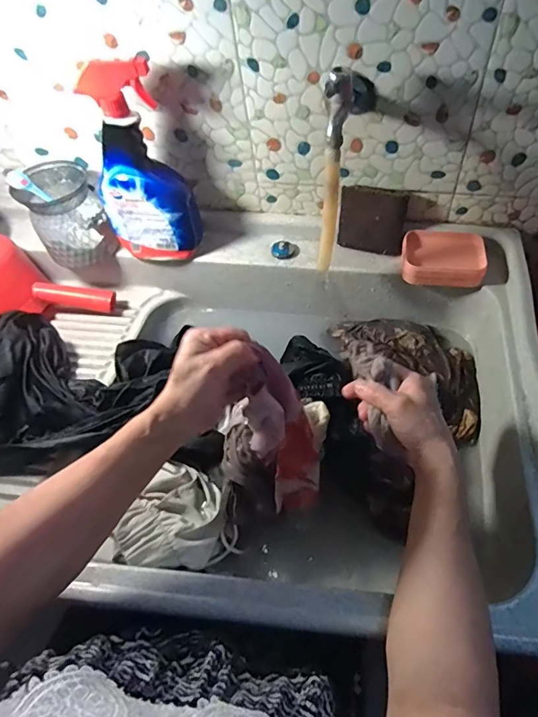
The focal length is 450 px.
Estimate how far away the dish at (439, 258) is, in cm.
68.9
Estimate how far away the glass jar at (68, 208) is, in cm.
67.8
